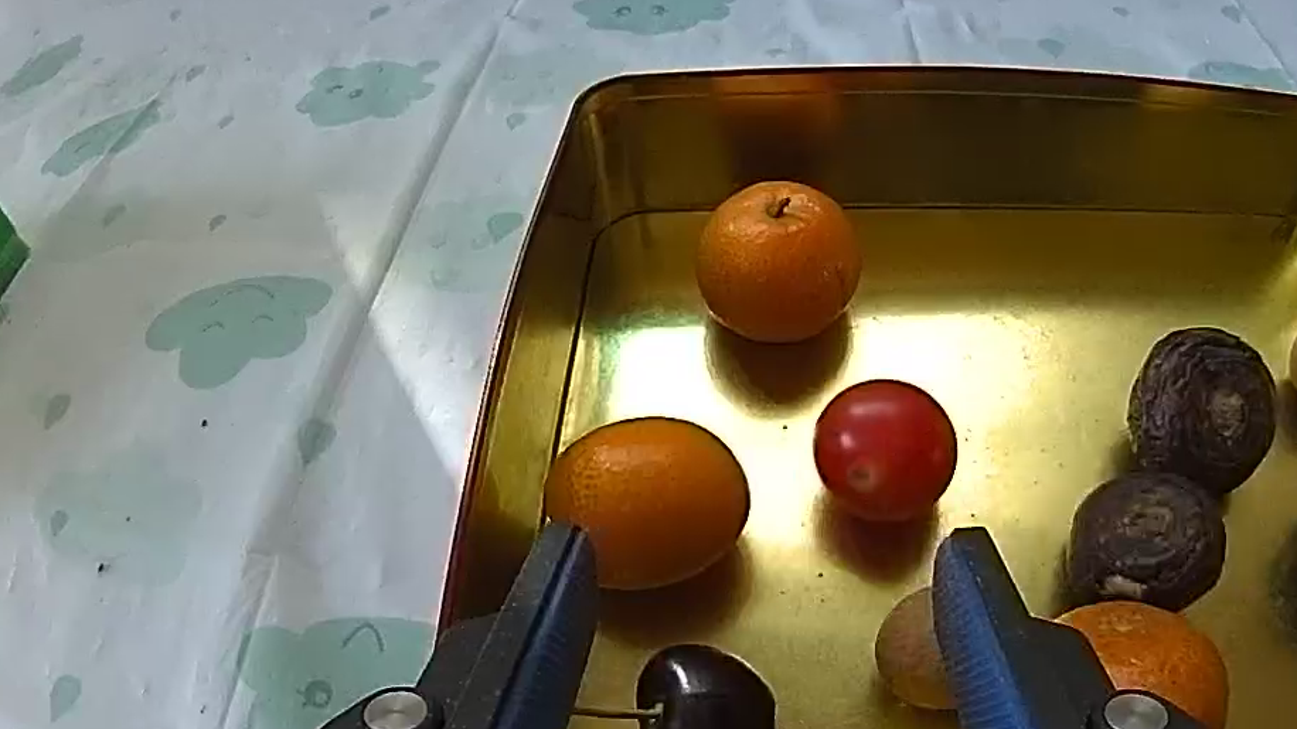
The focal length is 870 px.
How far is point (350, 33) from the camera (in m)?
0.35
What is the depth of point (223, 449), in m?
0.20
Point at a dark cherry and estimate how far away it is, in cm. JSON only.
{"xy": [704, 711], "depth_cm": 14.0}
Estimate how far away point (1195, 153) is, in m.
0.23
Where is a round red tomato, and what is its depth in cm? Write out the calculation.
Location: (885, 449)
Edge pixels: (814, 450), (956, 450)
Span in pixels = 956 - 814 = 142 px
Physical span ~ 2.9 cm
Depth = focal length * physical span / span in pixels = 870 * 2.9 / 142 = 17.8 cm
